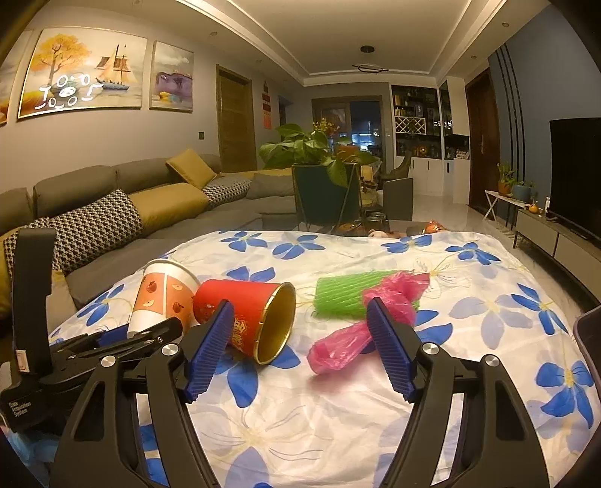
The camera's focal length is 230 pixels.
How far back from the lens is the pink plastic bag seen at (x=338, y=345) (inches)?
6.5
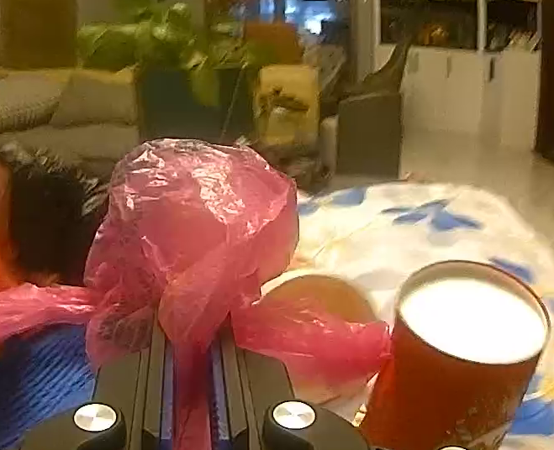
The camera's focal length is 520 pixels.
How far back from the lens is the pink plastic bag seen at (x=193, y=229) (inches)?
4.5
